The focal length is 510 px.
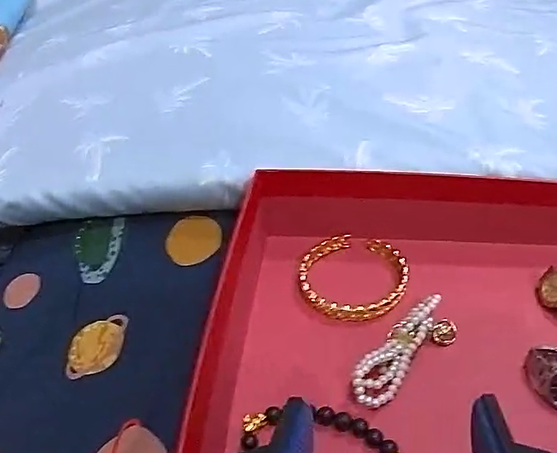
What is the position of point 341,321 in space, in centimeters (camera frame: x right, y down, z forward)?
(3.2, 4.9, 25.7)

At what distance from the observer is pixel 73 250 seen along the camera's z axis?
324mm

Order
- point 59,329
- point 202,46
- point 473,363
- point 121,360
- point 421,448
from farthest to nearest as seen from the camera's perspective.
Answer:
point 202,46
point 59,329
point 121,360
point 473,363
point 421,448

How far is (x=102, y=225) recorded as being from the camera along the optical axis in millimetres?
331

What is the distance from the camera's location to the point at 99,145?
34.0 centimetres

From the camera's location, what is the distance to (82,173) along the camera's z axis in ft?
1.052

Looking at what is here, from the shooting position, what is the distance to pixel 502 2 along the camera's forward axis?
1.724ft

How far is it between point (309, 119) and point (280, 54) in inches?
4.29

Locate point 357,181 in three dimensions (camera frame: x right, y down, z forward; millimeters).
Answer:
(42, -25, 273)

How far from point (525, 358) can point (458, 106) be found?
0.632ft

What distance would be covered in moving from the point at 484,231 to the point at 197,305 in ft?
0.557

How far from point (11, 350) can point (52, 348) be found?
0.031 metres

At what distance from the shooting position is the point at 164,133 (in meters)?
0.342

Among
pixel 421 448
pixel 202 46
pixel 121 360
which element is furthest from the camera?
pixel 202 46

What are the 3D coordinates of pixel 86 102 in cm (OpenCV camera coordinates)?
(-16.0, -10.1, 38.8)

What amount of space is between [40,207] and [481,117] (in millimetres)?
307

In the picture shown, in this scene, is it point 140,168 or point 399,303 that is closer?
point 399,303

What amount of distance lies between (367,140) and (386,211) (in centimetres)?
5.8

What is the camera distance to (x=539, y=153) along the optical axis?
0.973 feet

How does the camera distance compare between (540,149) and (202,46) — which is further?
(202,46)

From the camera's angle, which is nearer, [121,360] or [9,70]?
[121,360]

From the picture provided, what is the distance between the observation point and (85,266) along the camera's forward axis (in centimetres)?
31.3

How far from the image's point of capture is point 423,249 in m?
0.285
